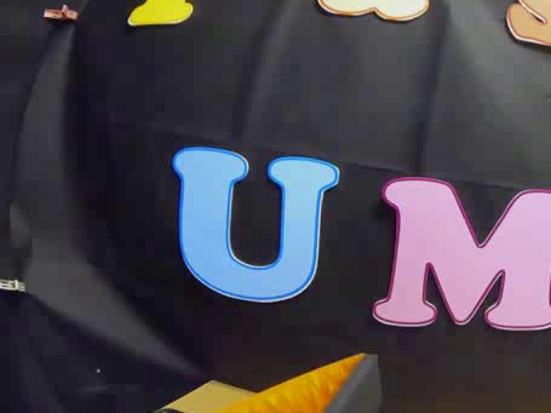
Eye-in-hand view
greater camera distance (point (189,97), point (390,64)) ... point (189,97)
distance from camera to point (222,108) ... 30.6 in
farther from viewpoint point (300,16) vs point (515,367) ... point (300,16)
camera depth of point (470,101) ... 24.7 in
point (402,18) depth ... 26.6 in
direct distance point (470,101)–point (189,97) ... 23.0 in
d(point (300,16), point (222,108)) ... 10.7 in
